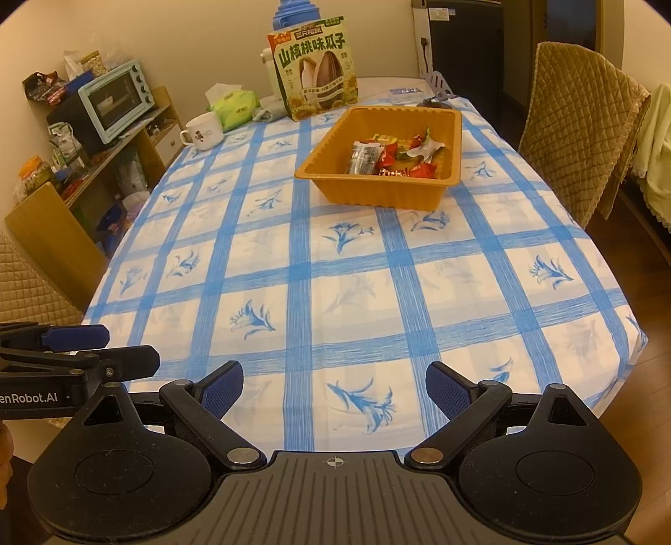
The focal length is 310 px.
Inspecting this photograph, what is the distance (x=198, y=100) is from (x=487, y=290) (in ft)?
5.213

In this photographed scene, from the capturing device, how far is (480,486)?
45mm

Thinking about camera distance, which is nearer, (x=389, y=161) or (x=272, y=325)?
(x=272, y=325)

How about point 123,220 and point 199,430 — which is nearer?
point 199,430

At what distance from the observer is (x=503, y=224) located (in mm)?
370

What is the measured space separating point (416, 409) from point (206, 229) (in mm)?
410

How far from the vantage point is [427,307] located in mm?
317

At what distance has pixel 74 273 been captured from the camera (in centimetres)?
87.1

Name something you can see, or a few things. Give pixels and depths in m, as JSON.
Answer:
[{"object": "quilted chair", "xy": [578, 138], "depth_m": 0.620}, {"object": "white mug", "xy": [205, 132], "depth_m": 0.670}, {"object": "toaster oven", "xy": [115, 99], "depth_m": 0.947}, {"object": "orange tray", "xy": [386, 193], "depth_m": 0.395}]

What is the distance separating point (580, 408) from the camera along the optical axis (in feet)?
0.207

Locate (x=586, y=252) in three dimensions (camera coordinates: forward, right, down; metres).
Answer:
(0.316, 0.333, -0.050)

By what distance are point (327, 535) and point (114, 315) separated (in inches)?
19.52

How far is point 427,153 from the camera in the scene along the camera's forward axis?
18.62 inches

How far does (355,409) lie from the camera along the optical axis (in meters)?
0.264

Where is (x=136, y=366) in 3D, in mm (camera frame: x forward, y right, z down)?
(151, -114, 44)

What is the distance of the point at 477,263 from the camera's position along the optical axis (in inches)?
13.31

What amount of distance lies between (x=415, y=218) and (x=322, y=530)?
403mm

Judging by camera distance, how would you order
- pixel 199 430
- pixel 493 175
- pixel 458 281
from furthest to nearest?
1. pixel 493 175
2. pixel 458 281
3. pixel 199 430
